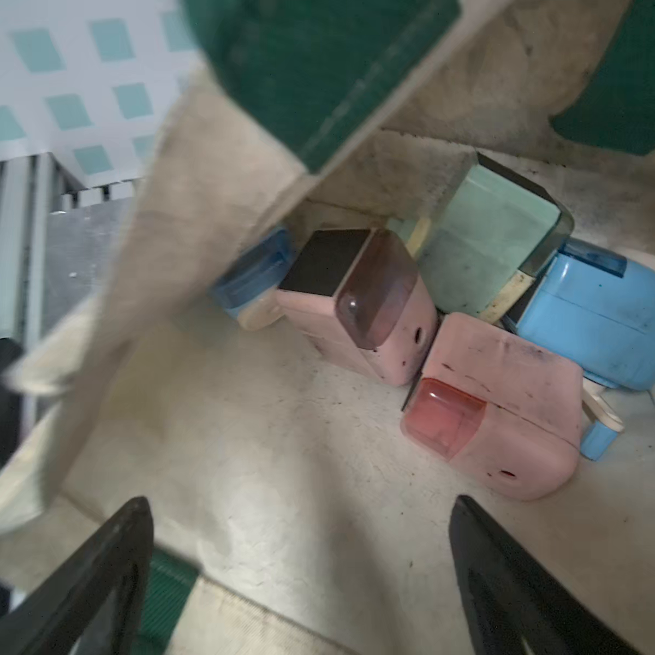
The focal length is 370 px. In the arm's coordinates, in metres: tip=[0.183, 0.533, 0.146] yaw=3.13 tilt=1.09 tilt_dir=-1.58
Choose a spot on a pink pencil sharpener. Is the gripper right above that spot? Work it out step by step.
Pink pencil sharpener: at (494, 401)
Where the gripper would land: (302, 568)
Offset right in the picture ≈ 0.092 m
Offset up in the picture ≈ 0.062 m
Picture right, in the arm's axes = (cos(yaw), sin(yaw)) = (cos(3.13), sin(3.13)) = (-1.000, 0.012)
Picture up, in the arm's axes = (-sin(yaw), cos(yaw)) = (-0.012, -1.000)
Move = offset right × picture right + offset up × picture up = 0.092 × (-1.000, 0.012) + 0.062 × (-0.012, -1.000) = (-0.093, -0.061) m
Goal = tip + move = (0.183, 0.533) + (-0.093, -0.061) = (0.090, 0.472) m
Length of the move = √((-0.093)² + (-0.061)²) = 0.111 m
Lined up (within 0.02 m)? 0.111 ≥ 0.02, so no
